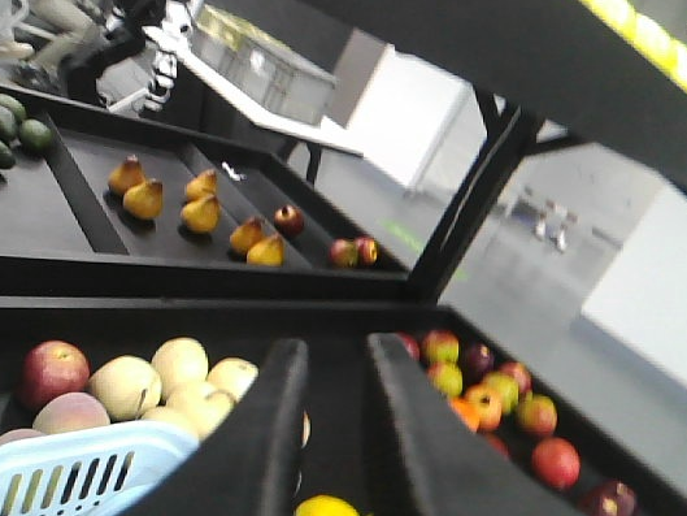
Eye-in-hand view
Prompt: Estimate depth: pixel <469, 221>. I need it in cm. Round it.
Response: 142 cm

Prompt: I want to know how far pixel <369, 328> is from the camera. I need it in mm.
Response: 1302 mm

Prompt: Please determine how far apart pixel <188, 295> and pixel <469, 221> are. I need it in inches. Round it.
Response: 25 in

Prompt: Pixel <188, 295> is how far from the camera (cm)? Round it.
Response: 111 cm

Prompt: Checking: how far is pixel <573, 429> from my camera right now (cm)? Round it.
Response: 127 cm

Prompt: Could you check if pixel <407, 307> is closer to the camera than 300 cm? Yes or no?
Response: yes

